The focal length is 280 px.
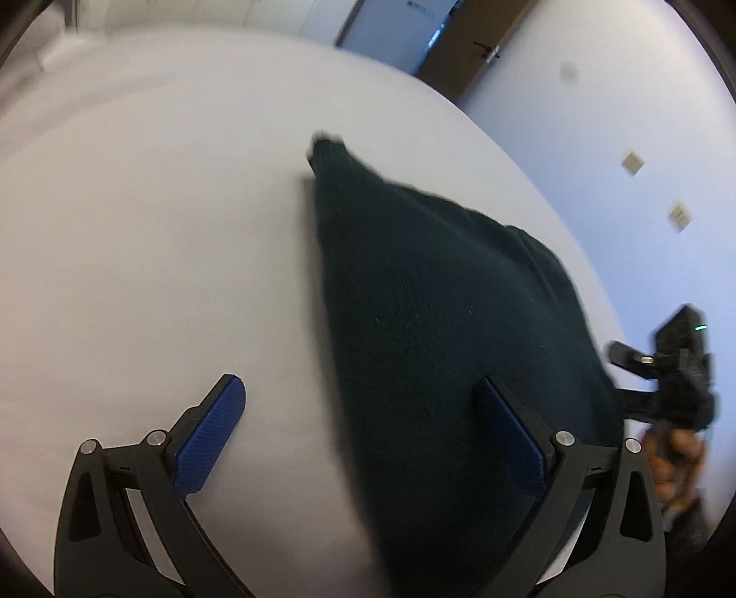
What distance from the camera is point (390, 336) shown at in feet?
0.383

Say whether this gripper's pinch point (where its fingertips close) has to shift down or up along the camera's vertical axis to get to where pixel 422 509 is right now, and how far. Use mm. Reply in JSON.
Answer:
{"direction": "down", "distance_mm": 47}

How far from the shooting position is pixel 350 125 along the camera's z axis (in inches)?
10.89

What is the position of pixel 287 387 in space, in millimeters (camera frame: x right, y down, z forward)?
(-30, 34, 108)

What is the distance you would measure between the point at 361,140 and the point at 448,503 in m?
0.299

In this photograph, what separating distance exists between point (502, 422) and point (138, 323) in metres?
0.146

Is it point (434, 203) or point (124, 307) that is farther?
point (434, 203)

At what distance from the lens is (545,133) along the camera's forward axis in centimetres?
119.7

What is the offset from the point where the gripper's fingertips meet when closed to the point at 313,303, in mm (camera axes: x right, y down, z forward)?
(-24, -34, 4)

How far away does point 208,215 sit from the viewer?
0.133 meters

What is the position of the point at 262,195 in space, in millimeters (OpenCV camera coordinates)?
(-61, -64, 159)

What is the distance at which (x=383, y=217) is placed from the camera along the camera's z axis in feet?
0.464

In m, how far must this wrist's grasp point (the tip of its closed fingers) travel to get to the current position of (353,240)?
0.064

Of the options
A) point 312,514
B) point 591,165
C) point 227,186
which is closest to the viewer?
point 312,514

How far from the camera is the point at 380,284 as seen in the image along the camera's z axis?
0.125 m

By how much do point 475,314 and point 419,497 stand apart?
0.087m

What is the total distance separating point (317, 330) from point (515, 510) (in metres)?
0.124

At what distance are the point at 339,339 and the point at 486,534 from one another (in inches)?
4.38

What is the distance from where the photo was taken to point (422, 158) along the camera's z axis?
301 mm

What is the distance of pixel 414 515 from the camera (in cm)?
8.9

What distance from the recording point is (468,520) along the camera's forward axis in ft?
0.287

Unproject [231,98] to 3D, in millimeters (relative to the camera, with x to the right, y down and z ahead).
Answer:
(-137, -210, 220)

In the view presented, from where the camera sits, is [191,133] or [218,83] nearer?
[191,133]

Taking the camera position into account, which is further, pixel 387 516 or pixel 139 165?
pixel 139 165

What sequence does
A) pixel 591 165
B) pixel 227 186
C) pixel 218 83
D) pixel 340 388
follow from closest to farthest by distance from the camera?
1. pixel 340 388
2. pixel 227 186
3. pixel 218 83
4. pixel 591 165

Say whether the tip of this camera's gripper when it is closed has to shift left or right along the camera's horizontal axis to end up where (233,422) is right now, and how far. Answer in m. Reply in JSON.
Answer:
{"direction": "left", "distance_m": 0.046}

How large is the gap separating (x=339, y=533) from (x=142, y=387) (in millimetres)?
91
